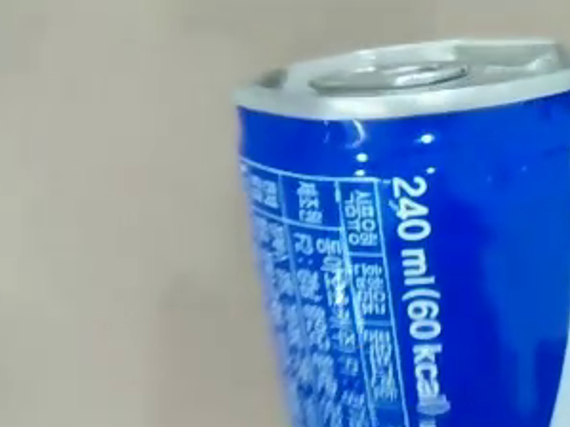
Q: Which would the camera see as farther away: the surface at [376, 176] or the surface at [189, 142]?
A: The surface at [189, 142].
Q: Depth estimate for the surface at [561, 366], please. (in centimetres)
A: Roughly 8.2 cm from the viewpoint.
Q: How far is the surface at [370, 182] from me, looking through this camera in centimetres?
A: About 7.6 cm from the camera.
